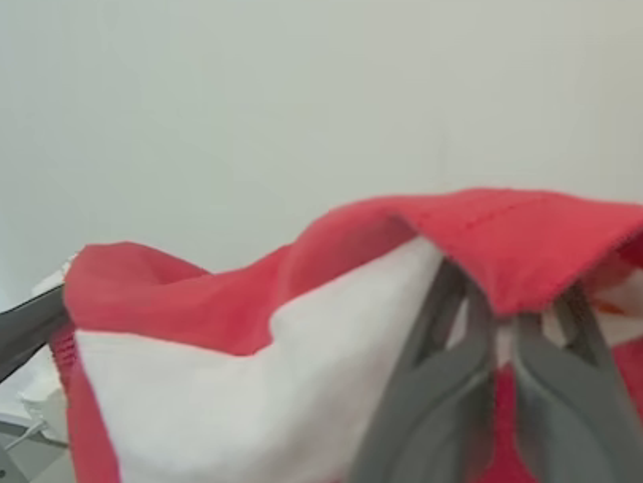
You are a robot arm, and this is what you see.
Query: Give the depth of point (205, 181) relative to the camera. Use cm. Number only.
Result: 81.5
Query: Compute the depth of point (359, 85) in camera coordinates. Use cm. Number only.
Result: 63.9
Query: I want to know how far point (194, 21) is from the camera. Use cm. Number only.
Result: 72.1
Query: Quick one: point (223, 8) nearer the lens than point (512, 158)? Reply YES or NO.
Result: NO
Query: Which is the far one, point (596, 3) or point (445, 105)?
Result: point (445, 105)
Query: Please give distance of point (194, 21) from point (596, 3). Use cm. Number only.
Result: 37.2
